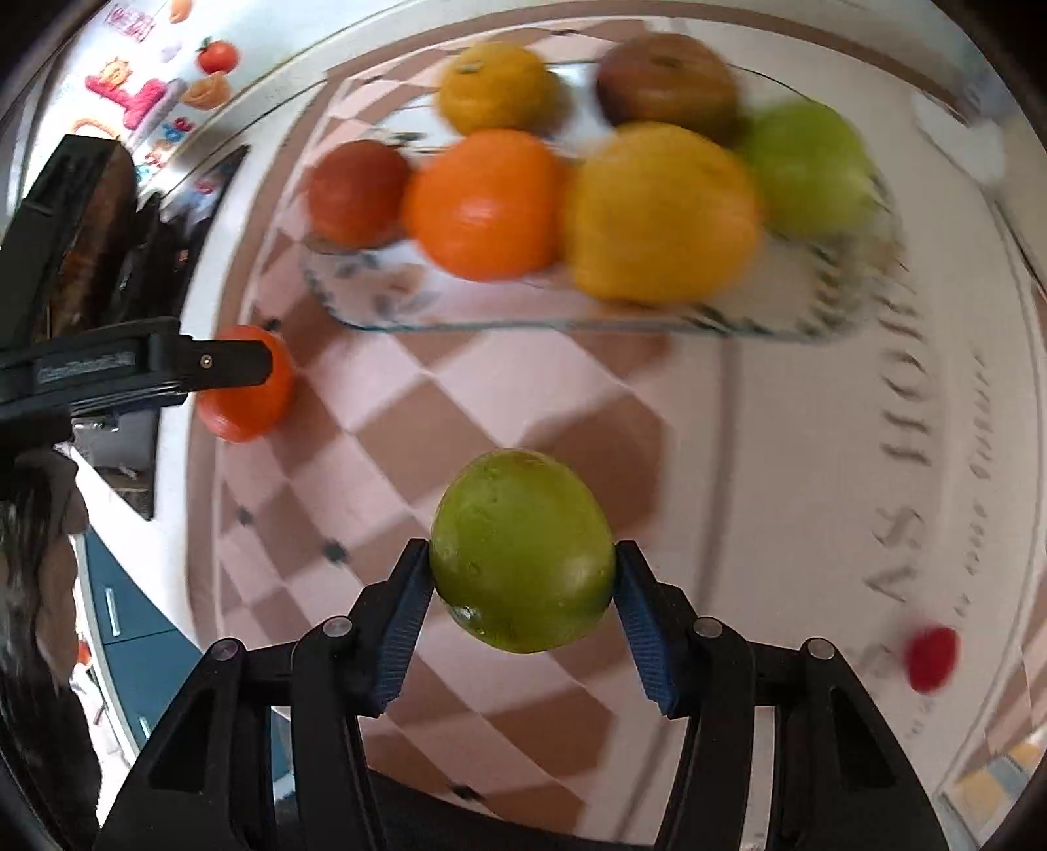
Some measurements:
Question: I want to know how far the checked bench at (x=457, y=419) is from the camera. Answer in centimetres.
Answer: ~15.5 cm

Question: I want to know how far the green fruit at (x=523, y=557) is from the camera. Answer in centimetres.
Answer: ~8.6 cm

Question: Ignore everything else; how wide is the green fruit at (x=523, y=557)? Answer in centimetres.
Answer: ~4.7 cm

